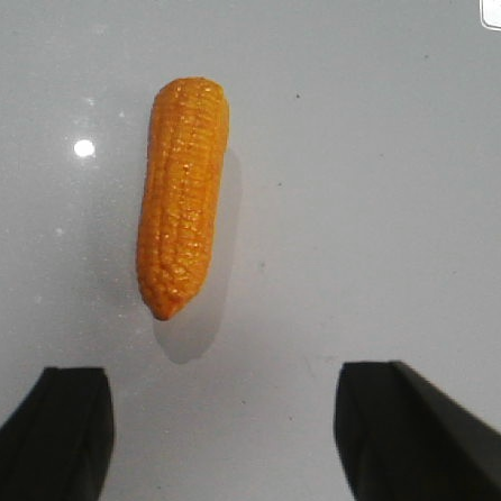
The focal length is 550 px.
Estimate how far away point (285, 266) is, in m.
0.311
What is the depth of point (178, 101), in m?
0.296
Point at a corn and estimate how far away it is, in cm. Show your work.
Location: (190, 109)
Endpoints: (169, 318), (194, 78)
Span in the image = sqrt((194 - 169)^2 + (318 - 78)^2) = 241 px
Physical span: about 13.2 cm
Distance from the camera = focal length * physical span / span in the image = 550 * 13.2 / 241 = 30.1 cm
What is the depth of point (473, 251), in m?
0.320
